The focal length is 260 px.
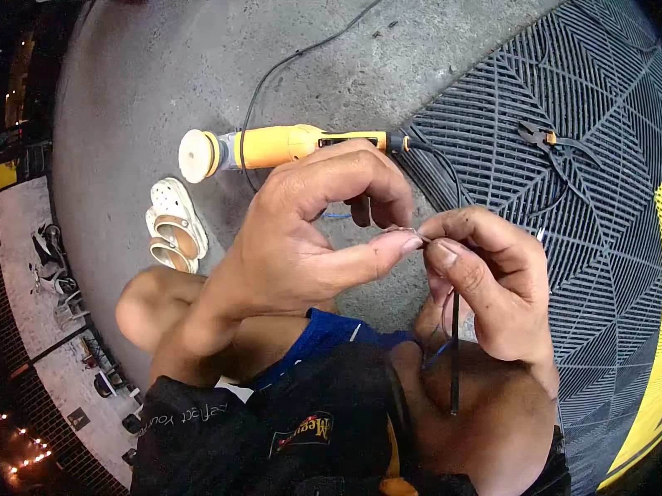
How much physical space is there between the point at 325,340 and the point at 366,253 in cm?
29.5

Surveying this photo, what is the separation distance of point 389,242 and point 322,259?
0.03m

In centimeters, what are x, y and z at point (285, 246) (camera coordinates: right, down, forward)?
(-2.0, -0.1, 11.4)

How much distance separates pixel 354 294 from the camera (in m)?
0.54

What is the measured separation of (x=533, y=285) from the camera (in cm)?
10.0

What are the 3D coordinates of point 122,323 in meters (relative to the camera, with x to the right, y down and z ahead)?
(-0.254, 0.095, 0.224)

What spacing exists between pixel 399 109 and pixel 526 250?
34.9cm

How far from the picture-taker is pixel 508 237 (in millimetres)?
107

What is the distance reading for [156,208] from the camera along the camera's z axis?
0.61 meters

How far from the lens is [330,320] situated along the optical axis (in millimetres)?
408

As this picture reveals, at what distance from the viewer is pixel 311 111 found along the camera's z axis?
0.42 metres

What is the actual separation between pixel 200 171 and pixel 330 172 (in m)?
0.39

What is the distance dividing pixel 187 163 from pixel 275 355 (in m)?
0.37

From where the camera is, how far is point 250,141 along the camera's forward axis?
16.16 inches

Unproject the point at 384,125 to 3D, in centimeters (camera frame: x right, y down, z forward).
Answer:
(9.1, -20.6, 38.7)

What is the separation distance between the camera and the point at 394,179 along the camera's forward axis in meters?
0.11

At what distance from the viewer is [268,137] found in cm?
39.5

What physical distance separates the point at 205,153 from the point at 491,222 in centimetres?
43.1
